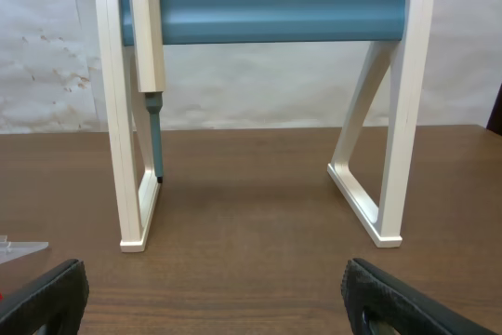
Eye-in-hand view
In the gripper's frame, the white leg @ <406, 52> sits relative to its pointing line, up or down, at 3.6 cm up.
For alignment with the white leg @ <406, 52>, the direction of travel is right.
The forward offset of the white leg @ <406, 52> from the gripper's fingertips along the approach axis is 23.5 cm.
